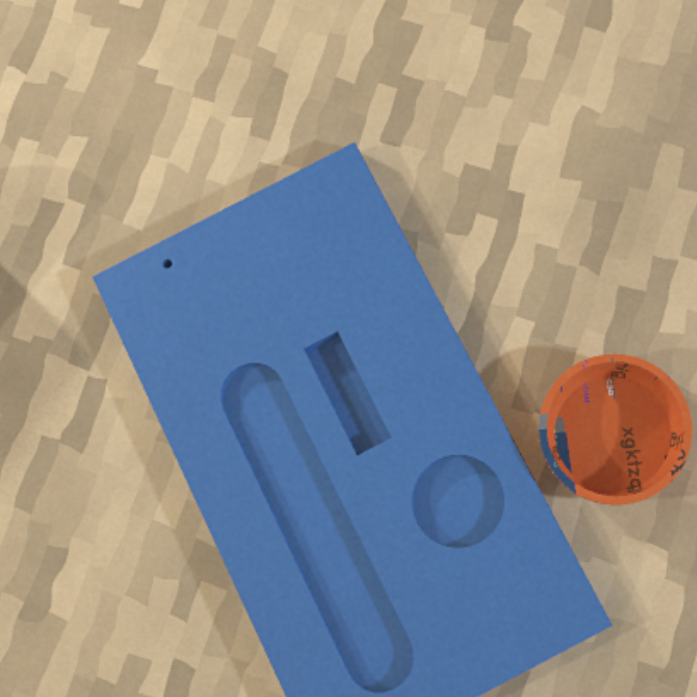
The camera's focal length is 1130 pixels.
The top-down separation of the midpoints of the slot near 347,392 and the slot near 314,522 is 0.052 metres.
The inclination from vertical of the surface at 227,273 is 90 deg.
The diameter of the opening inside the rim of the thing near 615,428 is 0.052 metres.
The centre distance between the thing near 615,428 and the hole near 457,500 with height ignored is 0.066 metres.
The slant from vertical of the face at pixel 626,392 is 90 deg.
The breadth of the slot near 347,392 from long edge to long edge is 0.015 metres.
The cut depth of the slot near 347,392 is 0.008 metres.
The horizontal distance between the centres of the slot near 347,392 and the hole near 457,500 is 0.061 metres.
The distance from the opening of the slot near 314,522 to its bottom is 0.005 metres.
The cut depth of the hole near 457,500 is 0.005 metres.
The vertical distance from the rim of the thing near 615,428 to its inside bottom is 0.014 metres.
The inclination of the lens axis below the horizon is 74 deg.
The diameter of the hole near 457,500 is 0.036 metres.
